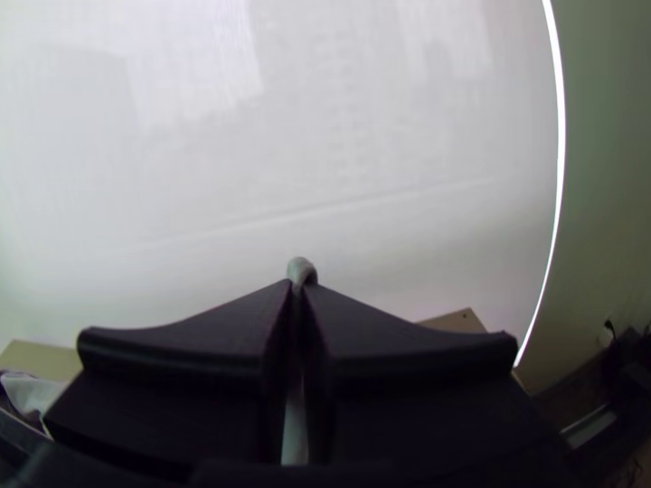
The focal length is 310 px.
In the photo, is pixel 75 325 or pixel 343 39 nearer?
pixel 343 39

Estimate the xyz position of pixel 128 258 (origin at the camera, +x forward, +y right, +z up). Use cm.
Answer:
(47.9, -35.1, -3.6)

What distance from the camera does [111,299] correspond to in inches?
20.11

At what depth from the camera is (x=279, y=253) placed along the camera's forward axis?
19.76 inches

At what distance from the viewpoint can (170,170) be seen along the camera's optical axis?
425 mm

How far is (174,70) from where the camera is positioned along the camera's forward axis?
0.36m

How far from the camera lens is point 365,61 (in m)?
0.39

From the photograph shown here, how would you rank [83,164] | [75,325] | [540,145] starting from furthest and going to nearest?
[75,325] > [540,145] > [83,164]

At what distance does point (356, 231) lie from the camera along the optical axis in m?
0.50

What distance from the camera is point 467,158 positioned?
47.2 centimetres

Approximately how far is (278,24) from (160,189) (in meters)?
0.31

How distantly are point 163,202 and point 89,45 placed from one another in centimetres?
30.3

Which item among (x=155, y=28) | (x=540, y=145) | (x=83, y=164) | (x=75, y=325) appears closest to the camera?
(x=155, y=28)

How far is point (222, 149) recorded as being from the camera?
0.42m

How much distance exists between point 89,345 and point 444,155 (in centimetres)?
51.2

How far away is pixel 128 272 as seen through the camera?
49.0 cm

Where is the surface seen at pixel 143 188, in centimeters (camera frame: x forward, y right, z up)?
(43.1, -29.1, 8.3)

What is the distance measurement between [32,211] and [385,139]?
0.69 m

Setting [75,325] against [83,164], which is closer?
[83,164]

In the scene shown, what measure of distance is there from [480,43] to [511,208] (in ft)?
1.01

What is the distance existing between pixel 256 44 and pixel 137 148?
9.56 inches

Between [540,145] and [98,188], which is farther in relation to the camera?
[540,145]

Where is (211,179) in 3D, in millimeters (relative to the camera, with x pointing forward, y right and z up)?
(439, -172, 96)
